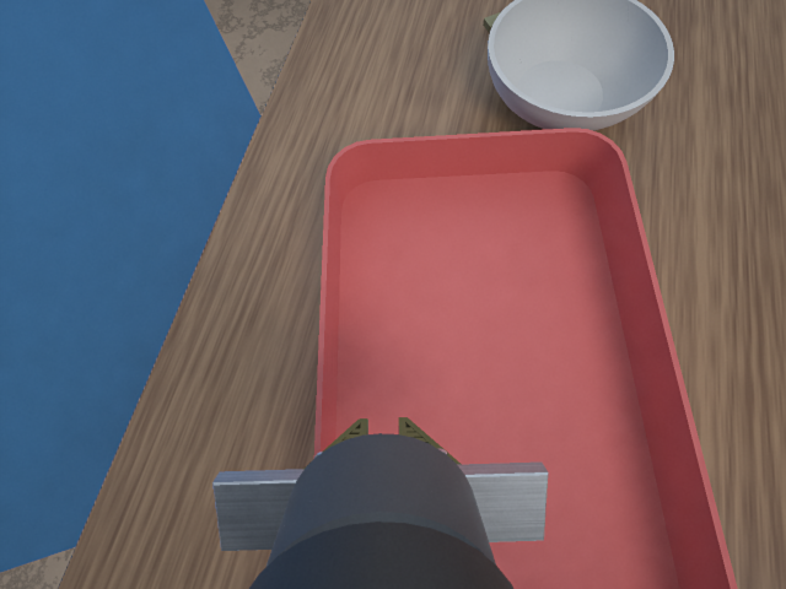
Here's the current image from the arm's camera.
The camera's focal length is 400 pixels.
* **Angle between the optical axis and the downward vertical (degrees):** 19 degrees
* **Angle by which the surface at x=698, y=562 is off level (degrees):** 90 degrees
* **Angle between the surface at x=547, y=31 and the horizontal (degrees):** 50 degrees
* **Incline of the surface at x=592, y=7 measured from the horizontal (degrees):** 72 degrees
